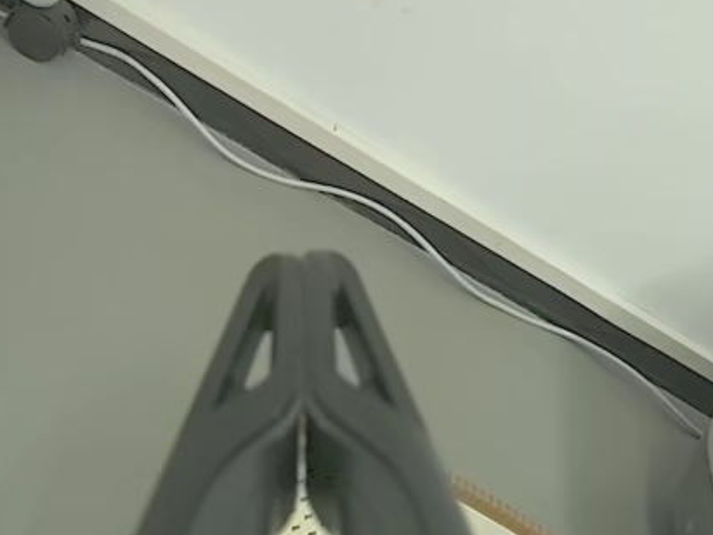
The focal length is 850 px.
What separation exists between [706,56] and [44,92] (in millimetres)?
500

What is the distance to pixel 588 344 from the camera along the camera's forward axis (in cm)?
85.3

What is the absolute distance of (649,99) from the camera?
67.4cm

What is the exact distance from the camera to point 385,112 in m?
0.71

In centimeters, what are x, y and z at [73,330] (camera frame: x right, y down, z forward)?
(-18.5, 4.2, 54.1)

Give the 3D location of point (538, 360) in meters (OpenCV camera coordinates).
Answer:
(0.164, 0.084, 0.800)

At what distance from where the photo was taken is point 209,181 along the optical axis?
689mm

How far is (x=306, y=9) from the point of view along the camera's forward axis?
2.132 feet

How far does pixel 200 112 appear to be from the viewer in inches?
28.05

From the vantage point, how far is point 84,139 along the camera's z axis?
24.96 inches

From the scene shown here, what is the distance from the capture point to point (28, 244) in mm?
557

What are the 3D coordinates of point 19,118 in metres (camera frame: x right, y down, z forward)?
(-0.252, -0.111, 0.609)

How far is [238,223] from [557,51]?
0.916 feet

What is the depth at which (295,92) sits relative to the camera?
0.70 m
